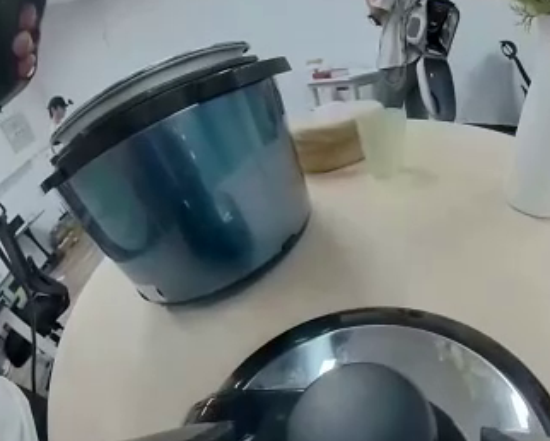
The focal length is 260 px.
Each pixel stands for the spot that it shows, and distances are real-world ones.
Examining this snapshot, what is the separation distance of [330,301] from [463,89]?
320.3 cm

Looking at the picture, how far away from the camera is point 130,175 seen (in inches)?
7.86

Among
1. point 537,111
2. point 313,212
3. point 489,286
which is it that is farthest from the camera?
point 313,212

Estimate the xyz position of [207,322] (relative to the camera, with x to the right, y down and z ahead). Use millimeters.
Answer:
(-68, 92, 238)

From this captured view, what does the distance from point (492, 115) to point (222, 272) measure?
3371 millimetres

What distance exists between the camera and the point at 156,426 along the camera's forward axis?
6.32 inches

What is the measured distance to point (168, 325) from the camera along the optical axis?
25.6 cm

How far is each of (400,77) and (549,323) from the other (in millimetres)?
1797

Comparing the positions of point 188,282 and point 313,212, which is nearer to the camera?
point 188,282

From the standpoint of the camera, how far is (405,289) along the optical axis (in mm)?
188

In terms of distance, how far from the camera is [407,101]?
1.637 meters

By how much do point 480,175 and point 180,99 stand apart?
1.258 feet

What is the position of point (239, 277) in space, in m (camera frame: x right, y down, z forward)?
(-0.035, 0.053, 0.249)

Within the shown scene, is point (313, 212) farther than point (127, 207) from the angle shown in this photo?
Yes

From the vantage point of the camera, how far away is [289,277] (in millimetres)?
250

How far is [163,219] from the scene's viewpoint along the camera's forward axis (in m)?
0.215

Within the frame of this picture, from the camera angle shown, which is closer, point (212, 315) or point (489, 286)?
point (489, 286)

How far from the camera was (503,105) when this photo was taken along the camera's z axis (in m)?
2.161

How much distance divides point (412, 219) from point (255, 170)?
0.579 feet

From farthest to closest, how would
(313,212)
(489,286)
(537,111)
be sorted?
(313,212) → (537,111) → (489,286)

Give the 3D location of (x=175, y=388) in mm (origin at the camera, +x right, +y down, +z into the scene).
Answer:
(-91, 129, 186)

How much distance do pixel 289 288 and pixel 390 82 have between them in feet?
5.825

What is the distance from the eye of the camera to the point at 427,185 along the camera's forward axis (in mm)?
326
